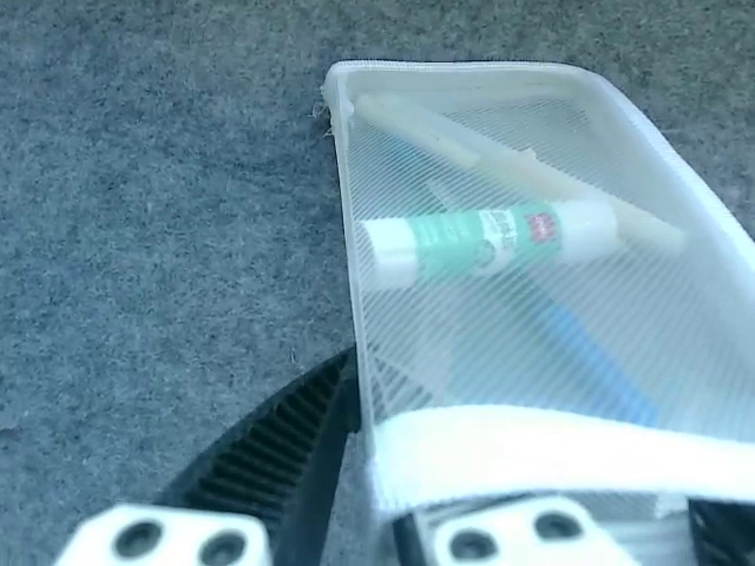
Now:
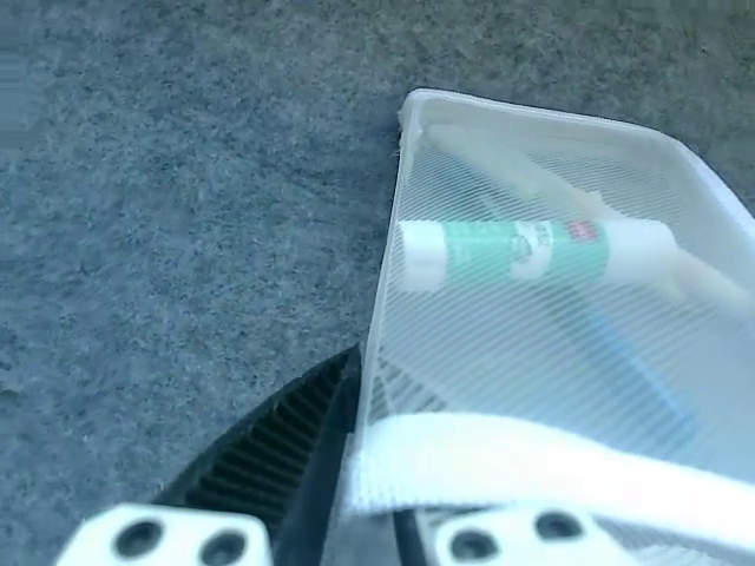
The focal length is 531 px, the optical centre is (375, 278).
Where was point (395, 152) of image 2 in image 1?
[329, 131]
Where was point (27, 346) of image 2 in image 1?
[15, 383]
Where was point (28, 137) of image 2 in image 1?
out of view
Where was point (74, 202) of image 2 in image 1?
[31, 236]
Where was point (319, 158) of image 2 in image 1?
[258, 149]
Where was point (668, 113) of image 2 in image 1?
[604, 37]
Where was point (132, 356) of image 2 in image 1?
[113, 377]
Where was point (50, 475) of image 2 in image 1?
[59, 500]
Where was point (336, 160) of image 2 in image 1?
[276, 149]
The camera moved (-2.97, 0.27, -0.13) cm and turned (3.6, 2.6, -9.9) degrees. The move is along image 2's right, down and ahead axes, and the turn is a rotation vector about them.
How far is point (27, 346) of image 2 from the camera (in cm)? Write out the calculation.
In image 1: (15, 383)
Lens distortion: small
Corrected for the turn = (15, 383) rotated by (-3.6, -2.6, 9.9) degrees = (-42, 353)
Shift in x = -42 - 27 = -69 px
Pixels from centre = -42 - 375 = -417 px
Depth = (focal length × move right - pixels from centre × move ahead) / shift = (531 × (-2.97) - (-417) × (-0.13)) / (-69) = (-1577.07 - 54.21) / (-69) = -1631.28 / (-69) = 23.6 cm
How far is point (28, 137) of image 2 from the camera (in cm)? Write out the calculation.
In image 1: out of view, so can't triangulate
Estimated depth ≈ 25.3 cm
